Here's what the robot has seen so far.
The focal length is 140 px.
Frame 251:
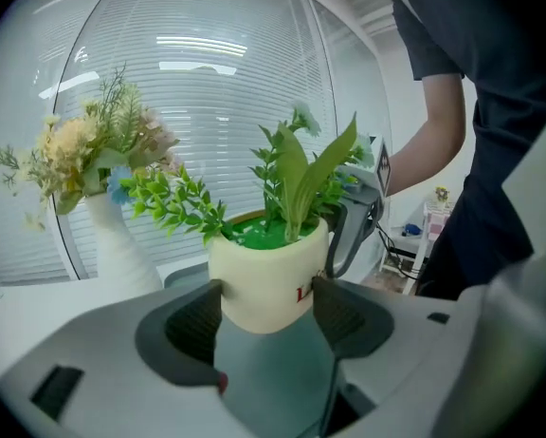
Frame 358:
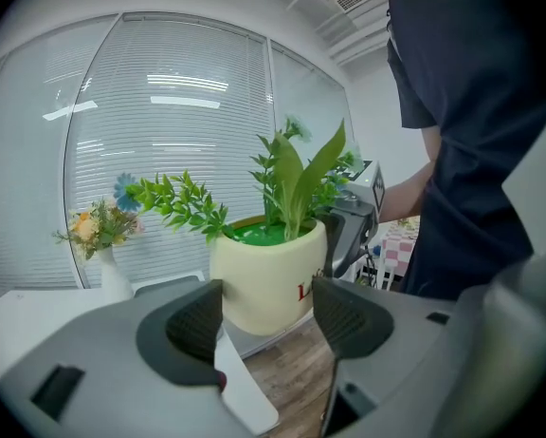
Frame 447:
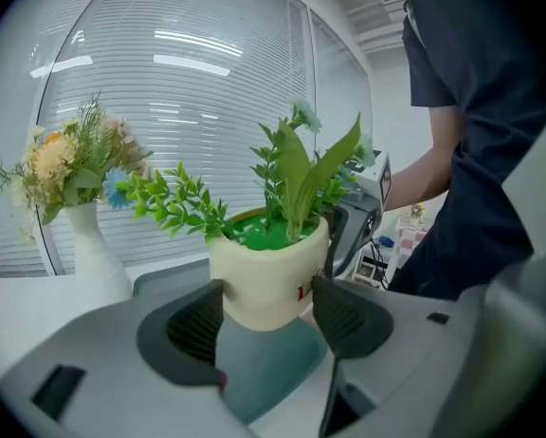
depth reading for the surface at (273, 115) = 47 cm
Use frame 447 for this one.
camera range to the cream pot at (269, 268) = 7 cm
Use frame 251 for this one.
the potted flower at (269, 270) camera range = 8 cm
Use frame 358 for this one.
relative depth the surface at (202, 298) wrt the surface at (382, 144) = -104 cm
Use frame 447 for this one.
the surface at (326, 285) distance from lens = 8 cm
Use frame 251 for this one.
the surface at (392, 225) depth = 114 cm
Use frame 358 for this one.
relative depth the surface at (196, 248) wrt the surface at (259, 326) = 48 cm
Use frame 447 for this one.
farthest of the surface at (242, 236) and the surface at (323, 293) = the surface at (242, 236)
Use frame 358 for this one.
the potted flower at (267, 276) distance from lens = 8 cm
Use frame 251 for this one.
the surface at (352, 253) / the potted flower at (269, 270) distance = 9 cm
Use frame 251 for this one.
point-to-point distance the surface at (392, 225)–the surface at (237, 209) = 145 cm
